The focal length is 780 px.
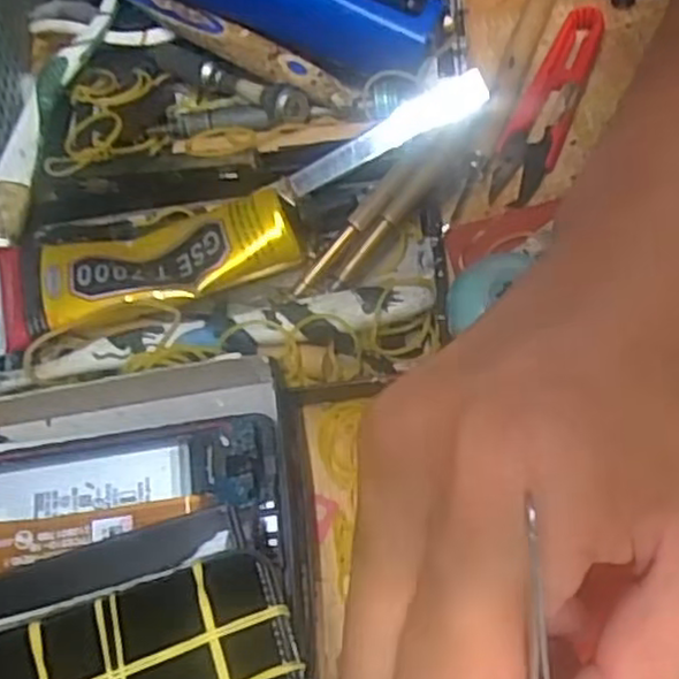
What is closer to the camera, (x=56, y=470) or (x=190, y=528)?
(x=190, y=528)

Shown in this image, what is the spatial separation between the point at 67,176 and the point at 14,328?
0.07m

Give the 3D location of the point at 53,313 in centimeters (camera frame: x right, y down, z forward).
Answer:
(-9.8, -0.8, 29.7)

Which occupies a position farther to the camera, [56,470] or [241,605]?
[56,470]

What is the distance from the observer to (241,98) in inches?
13.64

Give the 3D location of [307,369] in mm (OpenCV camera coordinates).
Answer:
(-10, 12, 285)

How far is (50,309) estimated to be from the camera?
29.7 cm

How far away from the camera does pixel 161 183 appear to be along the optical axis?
13.26 inches

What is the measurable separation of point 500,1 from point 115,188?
190 millimetres

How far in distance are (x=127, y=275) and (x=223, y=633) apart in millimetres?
161

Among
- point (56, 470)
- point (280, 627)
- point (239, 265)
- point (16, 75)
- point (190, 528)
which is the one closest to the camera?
point (280, 627)

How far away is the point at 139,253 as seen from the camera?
1.041 ft

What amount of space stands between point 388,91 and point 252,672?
245mm

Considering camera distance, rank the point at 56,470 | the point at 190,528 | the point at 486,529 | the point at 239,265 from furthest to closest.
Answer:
the point at 239,265 > the point at 56,470 > the point at 190,528 > the point at 486,529

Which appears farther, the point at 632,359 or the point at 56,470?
the point at 56,470

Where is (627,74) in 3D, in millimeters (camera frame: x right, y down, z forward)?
(126, -115, 335)

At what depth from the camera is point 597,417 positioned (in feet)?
0.40

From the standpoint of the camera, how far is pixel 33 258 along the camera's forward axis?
31.1 cm

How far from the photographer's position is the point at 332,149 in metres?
0.32

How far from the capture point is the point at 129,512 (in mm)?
246

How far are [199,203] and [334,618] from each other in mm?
177

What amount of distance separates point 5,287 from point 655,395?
0.25 m

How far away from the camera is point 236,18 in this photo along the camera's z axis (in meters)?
0.35
